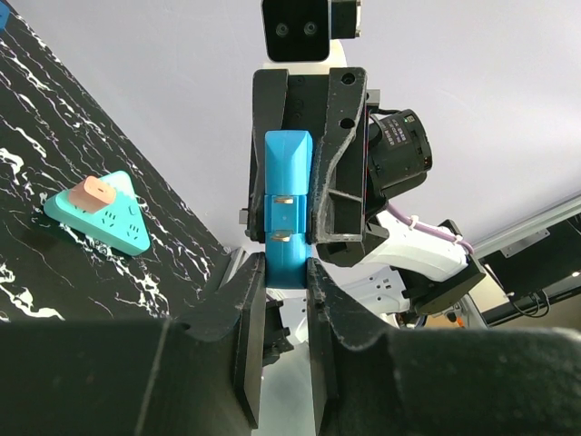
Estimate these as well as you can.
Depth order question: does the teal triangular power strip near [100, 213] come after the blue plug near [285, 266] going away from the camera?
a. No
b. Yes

b. Yes

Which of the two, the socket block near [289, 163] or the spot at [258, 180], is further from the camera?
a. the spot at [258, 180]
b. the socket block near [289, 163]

a. the spot at [258, 180]

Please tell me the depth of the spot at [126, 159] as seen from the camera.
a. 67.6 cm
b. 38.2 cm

a. 67.6 cm

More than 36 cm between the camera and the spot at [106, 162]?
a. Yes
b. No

a. Yes

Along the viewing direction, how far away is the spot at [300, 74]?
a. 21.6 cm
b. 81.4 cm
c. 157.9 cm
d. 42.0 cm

a. 21.6 cm

